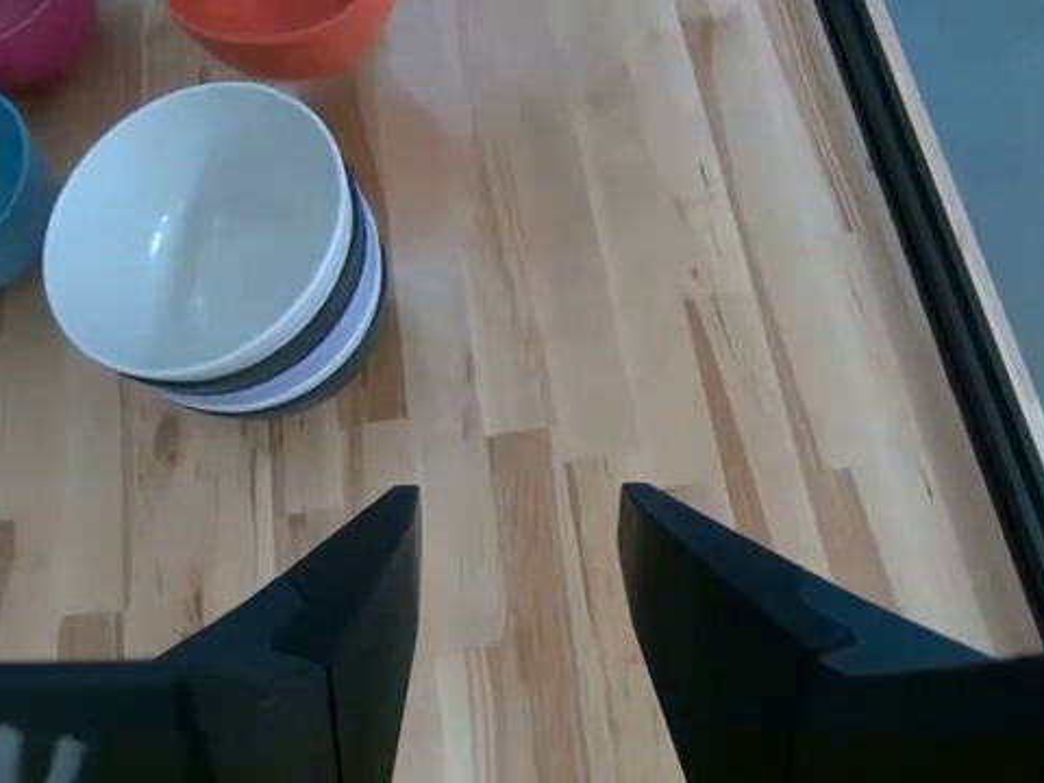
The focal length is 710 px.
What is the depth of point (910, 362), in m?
0.422
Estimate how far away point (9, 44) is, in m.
0.464
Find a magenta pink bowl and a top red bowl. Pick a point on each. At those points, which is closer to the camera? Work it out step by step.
Magenta pink bowl: pixel (1, 42), depth ≈ 45.9 cm
Top red bowl: pixel (286, 40), depth ≈ 38.5 cm
Compare the depths: 38.5 < 45.9
Answer: top red bowl
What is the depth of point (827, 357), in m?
0.427
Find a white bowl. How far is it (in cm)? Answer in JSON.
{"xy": [199, 229], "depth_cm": 39.7}
